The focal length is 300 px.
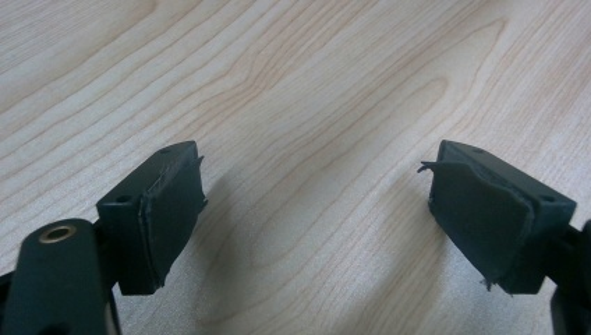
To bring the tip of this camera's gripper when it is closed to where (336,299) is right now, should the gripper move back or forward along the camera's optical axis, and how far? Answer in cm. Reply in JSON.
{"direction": "back", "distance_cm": 2.0}

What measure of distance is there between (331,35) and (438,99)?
54 mm

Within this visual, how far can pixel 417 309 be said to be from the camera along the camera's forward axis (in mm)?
93

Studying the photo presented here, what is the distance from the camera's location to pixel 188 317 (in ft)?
0.30

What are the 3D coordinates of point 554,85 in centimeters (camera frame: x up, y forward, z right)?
(3.4, 12.5, 10.7)

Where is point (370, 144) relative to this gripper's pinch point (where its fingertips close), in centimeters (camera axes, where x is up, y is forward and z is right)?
(1.6, 0.0, 1.8)

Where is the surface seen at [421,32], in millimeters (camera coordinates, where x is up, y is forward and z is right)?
(61, 135, 57)

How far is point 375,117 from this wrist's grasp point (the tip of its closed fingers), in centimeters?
3.5

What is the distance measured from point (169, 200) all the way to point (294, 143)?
0.06m

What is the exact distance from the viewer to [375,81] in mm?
125

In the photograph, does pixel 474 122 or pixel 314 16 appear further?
pixel 314 16

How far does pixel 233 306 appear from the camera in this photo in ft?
0.30

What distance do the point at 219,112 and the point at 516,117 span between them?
0.385ft

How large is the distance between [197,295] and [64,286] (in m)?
0.05

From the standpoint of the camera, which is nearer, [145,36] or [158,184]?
[158,184]

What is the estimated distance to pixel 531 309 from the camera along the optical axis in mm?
93

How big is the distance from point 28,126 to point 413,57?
0.517 feet

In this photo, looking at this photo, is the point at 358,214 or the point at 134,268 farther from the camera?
the point at 358,214

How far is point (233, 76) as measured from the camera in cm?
12.5

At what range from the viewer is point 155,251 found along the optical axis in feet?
0.21

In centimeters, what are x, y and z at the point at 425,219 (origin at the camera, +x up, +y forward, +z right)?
(-1.8, 10.3, 4.5)

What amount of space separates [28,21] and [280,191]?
14.1 cm

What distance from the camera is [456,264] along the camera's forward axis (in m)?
0.10

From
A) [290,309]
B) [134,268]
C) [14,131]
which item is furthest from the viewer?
[14,131]

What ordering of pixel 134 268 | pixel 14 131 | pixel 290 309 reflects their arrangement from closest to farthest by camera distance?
pixel 134 268 < pixel 290 309 < pixel 14 131

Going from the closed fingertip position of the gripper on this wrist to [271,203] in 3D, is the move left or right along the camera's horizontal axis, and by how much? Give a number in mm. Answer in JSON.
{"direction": "left", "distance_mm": 18}

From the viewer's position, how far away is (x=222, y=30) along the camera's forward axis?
0.14 meters
